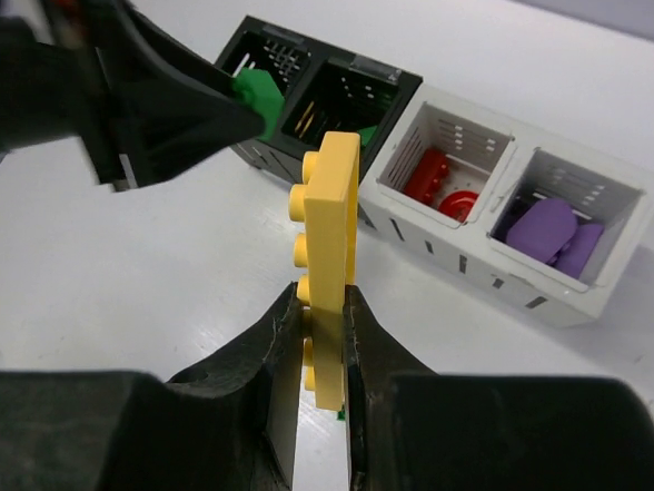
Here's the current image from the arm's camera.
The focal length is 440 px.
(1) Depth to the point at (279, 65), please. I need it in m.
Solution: 0.439m
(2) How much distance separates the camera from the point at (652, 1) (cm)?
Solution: 39.8cm
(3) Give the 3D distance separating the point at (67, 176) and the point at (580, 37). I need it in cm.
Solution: 66.0cm
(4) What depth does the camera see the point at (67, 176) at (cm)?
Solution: 60.6cm
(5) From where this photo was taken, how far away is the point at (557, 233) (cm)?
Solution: 33.4cm
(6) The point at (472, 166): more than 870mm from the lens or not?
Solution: no
